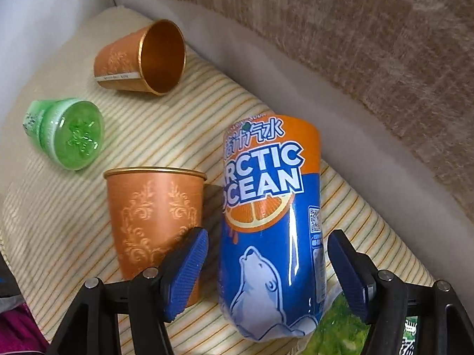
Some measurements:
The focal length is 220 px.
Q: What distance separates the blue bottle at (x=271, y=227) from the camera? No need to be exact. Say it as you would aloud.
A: ten centimetres
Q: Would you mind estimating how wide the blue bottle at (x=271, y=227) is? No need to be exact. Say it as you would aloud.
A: five centimetres
